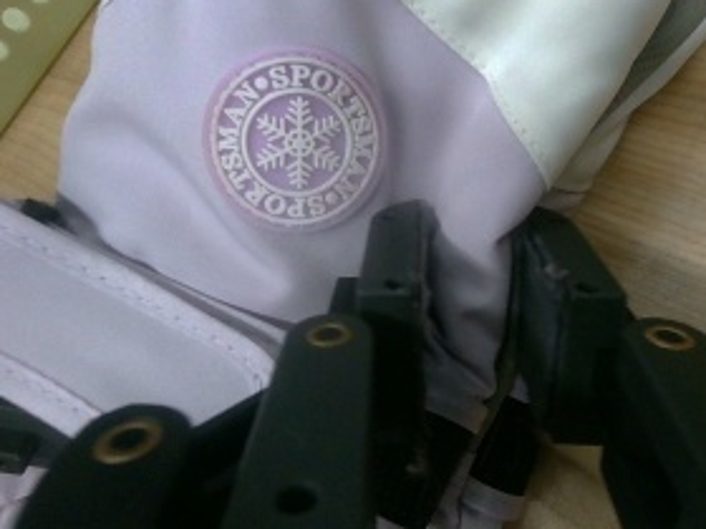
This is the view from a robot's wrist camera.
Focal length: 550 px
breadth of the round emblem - 2.8cm
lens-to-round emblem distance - 9.1cm
